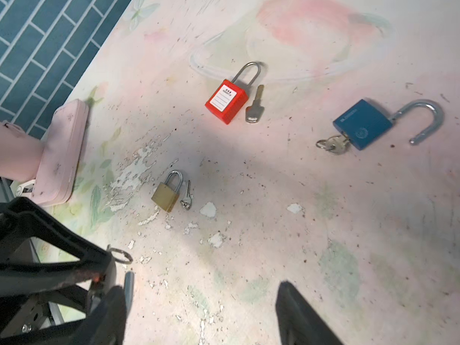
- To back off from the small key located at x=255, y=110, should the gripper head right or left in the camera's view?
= left
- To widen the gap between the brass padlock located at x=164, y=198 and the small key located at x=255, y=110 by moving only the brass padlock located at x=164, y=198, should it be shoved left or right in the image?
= left
